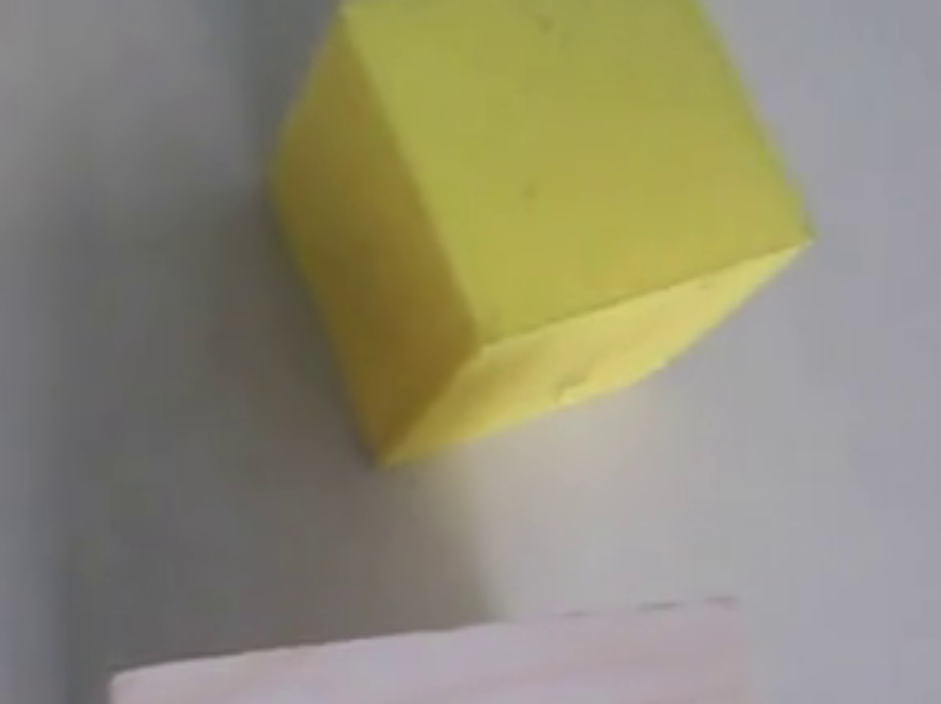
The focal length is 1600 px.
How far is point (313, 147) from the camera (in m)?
0.272
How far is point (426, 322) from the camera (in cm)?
24.9
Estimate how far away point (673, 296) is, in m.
0.250
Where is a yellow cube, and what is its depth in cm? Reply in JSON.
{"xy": [533, 189], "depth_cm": 24.2}
